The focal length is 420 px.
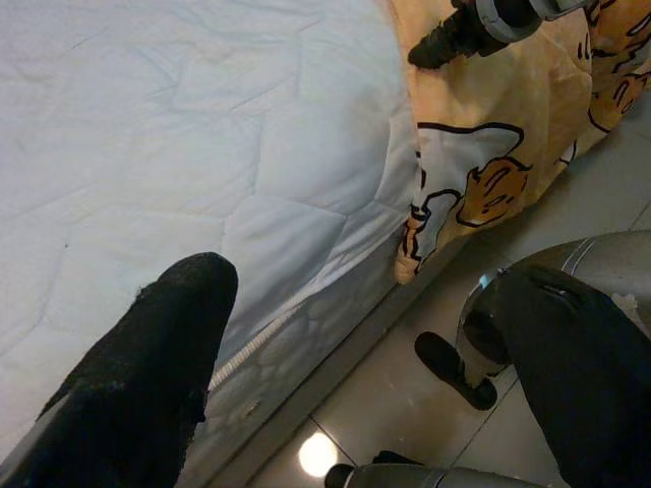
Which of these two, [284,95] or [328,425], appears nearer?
[284,95]

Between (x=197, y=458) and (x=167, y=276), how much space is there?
406mm

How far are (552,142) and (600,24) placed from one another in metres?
0.147

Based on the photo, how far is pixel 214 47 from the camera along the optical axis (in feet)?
1.368

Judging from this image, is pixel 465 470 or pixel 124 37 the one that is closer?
pixel 465 470

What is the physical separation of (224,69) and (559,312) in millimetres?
402

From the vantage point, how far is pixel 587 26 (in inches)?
18.54

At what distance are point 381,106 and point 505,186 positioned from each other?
0.805 ft

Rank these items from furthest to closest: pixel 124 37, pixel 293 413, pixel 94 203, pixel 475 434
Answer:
1. pixel 475 434
2. pixel 293 413
3. pixel 124 37
4. pixel 94 203

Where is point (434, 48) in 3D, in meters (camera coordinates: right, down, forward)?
(0.094, -0.179, 0.367)

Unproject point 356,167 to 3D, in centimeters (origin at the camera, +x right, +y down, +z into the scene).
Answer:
(2.5, -7.4, 37.8)

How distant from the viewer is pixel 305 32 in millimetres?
419

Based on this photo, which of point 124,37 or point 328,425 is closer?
point 124,37

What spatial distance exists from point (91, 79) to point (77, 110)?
0.040 metres

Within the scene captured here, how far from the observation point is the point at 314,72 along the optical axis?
0.397 m

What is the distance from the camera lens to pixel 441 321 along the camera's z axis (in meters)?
0.866

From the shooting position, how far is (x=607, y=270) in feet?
0.967

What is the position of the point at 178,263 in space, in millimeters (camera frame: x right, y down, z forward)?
(-33, 3, 90)

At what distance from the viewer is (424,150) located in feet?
1.318

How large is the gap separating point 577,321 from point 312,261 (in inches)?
12.15

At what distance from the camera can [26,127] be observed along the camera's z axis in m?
0.386

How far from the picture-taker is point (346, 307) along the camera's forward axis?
48.4 cm

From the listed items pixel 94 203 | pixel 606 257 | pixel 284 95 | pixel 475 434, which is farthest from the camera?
pixel 475 434
